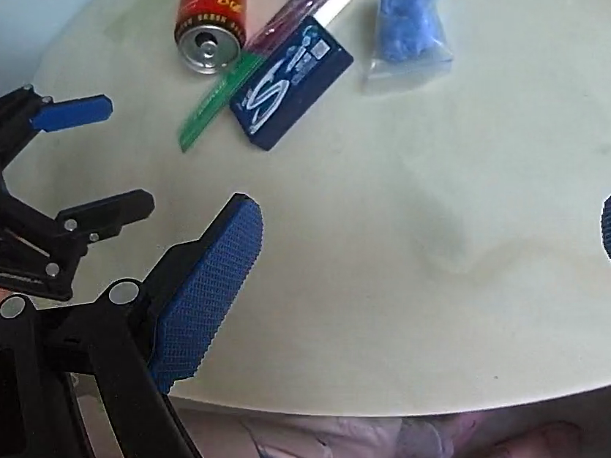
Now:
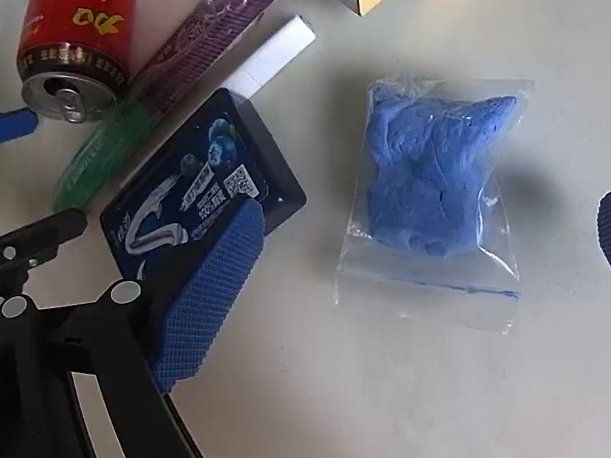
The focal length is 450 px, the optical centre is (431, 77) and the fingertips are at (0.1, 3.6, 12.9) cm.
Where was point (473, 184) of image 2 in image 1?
[423, 8]
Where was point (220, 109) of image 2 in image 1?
[309, 22]
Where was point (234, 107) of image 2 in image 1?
[316, 19]
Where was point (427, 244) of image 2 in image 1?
[408, 44]
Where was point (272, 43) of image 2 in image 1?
out of view
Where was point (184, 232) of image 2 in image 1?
[287, 82]
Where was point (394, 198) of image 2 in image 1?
[392, 27]
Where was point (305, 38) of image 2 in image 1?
out of view
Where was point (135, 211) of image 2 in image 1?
[255, 86]
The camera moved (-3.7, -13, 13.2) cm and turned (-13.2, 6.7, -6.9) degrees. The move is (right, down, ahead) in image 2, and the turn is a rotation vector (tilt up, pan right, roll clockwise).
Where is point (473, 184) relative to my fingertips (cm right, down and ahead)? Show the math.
Match in image 1: (423, 8)
Lens distortion: small
Corrected for the turn = (423, 8) rotated by (13.2, -6.7, 6.9) degrees = (383, -109)
Parallax in y = -109 - 184 = -293 px
Pixels from centre = -109 - 77 = -186 px
Depth = (focal length * move down - pixels from centre * move ahead) / parallax = (450 * (-13) - (-186) * 13.2) / (-293) = (-5850 - (-2455.2)) / (-293) = -3394.8 / (-293) = 11.6 cm
Right of the camera = (x - centre x) * depth / focal length = (473 - 431) * 11.6 / 450 = 1.1 cm
Down from the camera = (y - centre y) * depth / focal length = (184 - 77) * 11.6 / 450 = 2.8 cm
From the fingertips = (right, down, depth) - fingertips = (1.1, 2.8, 11.6) - (0.1, 3.6, 12.9) = (1.0, -0.8, -1.3) cm
Would the fingertips close on that exact spot? maybe
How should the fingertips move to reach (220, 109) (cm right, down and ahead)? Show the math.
Match in image 1: (309, 22)
Lens distortion: large, but it has little effect on this depth
Corrected for the turn = (309, 22) rotated by (13.2, -6.7, 6.9) degrees = (256, -112)
Parallax in y = -112 - 109 = -221 px
Pixels from centre = -112 - 77 = -189 px
Depth = (focal length * move down - pixels from centre * move ahead) / parallax = (450 * (-13) - (-189) * 13.2) / (-221) = (-5850 - (-2494.8)) / (-221) = -3355.2 / (-221) = 15.2 cm
Right of the camera ≈ -7.7 cm
Down from the camera ≈ 1.2 cm
From the fingertips = (right, down, depth) - fingertips = (-7.7, 1.2, 15.2) - (0.1, 3.6, 12.9) = (-7.8, -2.4, 2.3) cm
Would the fingertips close on that exact spot? no
